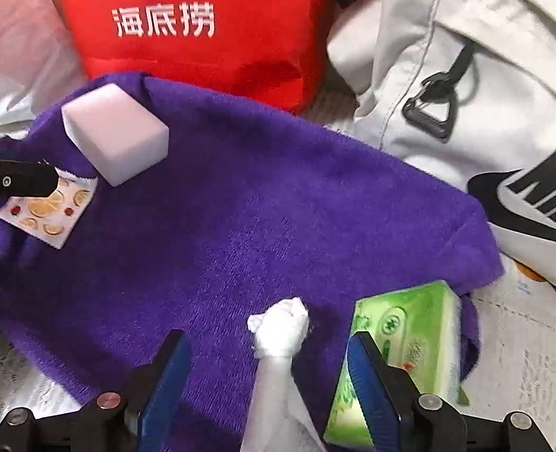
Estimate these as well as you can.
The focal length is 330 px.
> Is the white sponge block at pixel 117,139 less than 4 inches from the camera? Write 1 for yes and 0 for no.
0
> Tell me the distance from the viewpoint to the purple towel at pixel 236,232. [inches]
7.9 inches
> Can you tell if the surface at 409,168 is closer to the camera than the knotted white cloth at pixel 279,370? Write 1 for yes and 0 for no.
0
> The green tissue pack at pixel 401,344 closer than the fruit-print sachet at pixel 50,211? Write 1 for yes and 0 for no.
1
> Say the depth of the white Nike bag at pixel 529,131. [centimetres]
13.9 centimetres
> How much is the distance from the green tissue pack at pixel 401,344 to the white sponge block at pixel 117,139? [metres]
0.206 metres
